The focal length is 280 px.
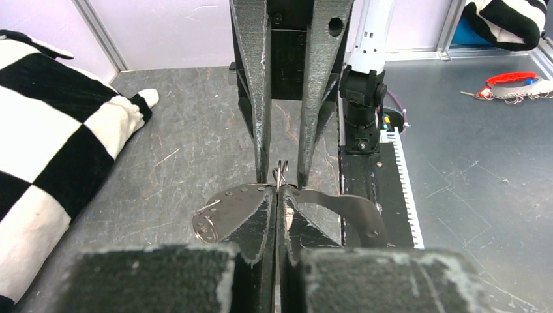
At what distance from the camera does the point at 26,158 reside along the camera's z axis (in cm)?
45.9

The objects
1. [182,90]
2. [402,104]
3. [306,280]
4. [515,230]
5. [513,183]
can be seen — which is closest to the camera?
[306,280]

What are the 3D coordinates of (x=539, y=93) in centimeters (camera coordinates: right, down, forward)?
(59.0, -14.6, 63.6)

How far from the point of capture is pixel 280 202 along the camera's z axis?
0.120 metres

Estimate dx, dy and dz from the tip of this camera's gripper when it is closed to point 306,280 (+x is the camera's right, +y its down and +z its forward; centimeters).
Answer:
(0.5, -0.4, -11.5)

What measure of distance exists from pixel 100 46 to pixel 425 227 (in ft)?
3.393

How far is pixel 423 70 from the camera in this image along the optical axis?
754 millimetres

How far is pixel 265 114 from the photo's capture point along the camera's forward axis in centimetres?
14.4

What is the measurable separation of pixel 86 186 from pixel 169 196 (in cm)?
16.2

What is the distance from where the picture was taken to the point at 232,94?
78.2cm

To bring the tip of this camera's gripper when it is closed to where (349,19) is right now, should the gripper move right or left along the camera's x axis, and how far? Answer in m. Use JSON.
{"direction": "right", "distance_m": 0.038}

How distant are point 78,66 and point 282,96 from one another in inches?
34.60

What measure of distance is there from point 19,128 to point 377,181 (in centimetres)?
63.9

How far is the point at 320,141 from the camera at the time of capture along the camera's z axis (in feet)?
2.071

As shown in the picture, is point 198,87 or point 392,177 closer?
point 392,177

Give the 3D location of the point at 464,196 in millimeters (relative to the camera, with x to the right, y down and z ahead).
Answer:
(330, 70, 503)

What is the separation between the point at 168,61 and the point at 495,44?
37.92 inches

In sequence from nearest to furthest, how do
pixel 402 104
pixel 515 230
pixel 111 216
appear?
pixel 515 230 → pixel 111 216 → pixel 402 104

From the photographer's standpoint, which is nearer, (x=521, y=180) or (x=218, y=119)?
(x=521, y=180)

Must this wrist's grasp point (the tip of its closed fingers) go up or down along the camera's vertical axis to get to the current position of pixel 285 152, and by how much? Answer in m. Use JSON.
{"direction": "up", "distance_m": 0.030}

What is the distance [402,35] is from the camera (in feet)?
2.593

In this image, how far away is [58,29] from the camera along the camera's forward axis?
750 millimetres

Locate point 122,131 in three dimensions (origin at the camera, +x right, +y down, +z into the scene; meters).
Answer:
(-0.368, -0.060, 0.649)

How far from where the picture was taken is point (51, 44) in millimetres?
732

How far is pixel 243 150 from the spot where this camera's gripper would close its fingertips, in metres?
0.498

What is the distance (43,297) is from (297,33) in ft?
1.961

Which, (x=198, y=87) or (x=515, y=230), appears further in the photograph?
(x=198, y=87)
